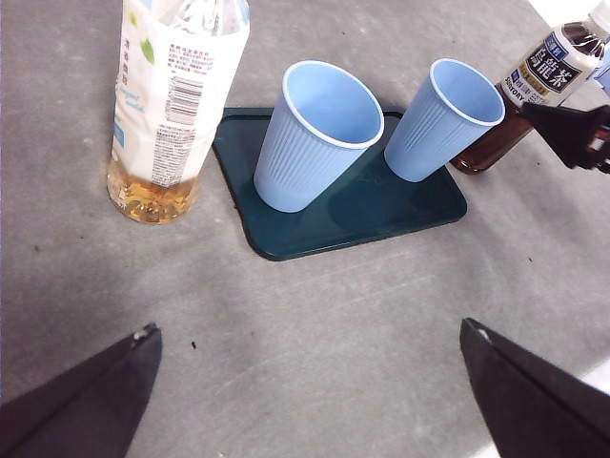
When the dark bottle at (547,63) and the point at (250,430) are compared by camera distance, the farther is the dark bottle at (547,63).
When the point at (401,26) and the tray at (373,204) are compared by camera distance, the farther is the point at (401,26).
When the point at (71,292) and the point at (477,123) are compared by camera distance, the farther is the point at (477,123).
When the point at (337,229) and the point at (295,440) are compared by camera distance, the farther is the point at (337,229).
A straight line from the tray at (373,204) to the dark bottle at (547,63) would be 20.7 cm long.
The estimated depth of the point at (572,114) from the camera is 38.3 cm.
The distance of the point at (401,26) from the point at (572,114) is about 35.2 cm.
